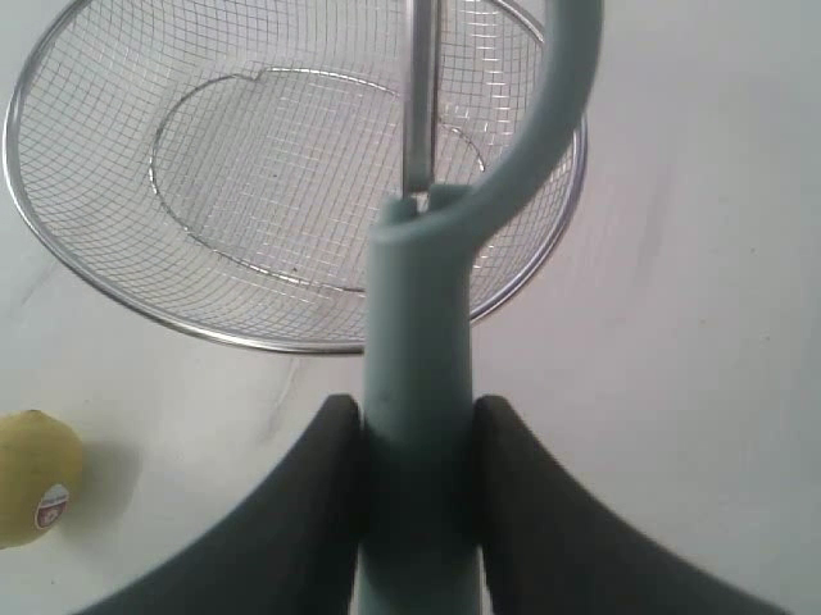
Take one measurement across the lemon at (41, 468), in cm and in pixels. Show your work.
Real span ≈ 5.9 cm
Edge pixels: (41, 413), (41, 536)
Span in the image = 536 − 413 = 123 px
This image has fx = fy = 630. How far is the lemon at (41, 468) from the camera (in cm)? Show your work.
Depth = focal length × real span / span in the image = 630 × 5.9 / 123 = 30.2 cm
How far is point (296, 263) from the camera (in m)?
0.351
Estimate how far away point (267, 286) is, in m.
0.351
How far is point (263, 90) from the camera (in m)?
0.392
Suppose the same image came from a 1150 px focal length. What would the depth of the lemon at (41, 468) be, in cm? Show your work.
Depth = focal length × real span / span in the image = 1150 × 5.9 / 123 = 55.2 cm
